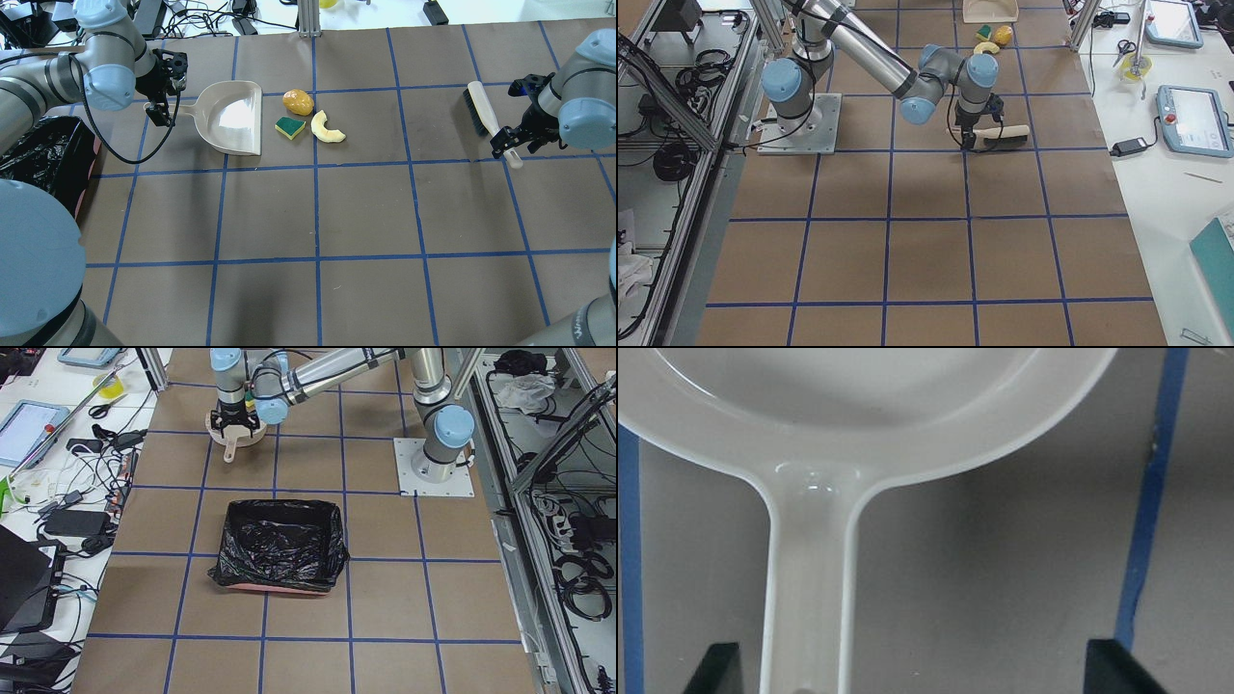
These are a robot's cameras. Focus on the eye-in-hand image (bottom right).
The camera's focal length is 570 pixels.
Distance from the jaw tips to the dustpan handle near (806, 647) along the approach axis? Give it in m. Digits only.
0.036

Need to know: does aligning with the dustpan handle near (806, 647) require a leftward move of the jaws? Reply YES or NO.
YES

